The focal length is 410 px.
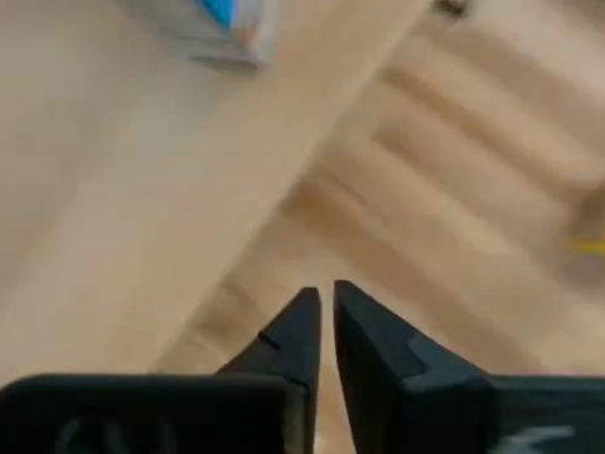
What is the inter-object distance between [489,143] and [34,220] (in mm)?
314

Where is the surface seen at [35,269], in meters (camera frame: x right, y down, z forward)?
(-0.151, 0.024, 0.224)

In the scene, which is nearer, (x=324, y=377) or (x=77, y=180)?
(x=77, y=180)

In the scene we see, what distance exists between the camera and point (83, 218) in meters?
0.217

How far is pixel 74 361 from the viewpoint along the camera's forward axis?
220 millimetres

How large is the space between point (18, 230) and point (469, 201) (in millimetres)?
307

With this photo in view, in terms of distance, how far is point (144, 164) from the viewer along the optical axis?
210mm

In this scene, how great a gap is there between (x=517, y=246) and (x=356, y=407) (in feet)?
0.917

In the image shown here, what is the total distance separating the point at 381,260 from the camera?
13.16 inches

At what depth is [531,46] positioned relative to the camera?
12.25 inches

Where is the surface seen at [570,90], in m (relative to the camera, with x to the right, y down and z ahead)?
(0.196, -0.100, 0.307)

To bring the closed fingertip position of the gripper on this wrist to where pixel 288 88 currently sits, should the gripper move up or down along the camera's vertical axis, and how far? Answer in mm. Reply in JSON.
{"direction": "up", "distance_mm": 84}

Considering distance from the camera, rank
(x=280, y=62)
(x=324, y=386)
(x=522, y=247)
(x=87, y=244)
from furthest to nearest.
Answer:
(x=324, y=386)
(x=522, y=247)
(x=87, y=244)
(x=280, y=62)

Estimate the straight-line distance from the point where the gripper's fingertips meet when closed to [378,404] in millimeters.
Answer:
44

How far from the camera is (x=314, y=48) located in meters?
0.191

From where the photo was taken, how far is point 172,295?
0.684ft

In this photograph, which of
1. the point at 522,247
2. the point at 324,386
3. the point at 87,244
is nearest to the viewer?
the point at 87,244

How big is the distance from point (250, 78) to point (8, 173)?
15.2 cm

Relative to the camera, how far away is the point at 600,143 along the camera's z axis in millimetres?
304

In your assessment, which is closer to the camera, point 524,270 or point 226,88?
point 226,88

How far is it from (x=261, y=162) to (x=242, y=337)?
207 millimetres

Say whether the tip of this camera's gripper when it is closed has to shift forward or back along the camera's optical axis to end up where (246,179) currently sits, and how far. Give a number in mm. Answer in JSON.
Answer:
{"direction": "forward", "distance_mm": 90}

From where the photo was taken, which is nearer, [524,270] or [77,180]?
[77,180]

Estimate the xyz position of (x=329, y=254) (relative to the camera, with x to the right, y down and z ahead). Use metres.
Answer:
(0.022, 0.023, 0.342)

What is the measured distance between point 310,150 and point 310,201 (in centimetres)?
15.2

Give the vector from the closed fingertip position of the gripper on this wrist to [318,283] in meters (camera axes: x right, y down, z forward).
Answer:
(0.007, 0.028, 0.235)

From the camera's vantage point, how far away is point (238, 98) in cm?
19.9
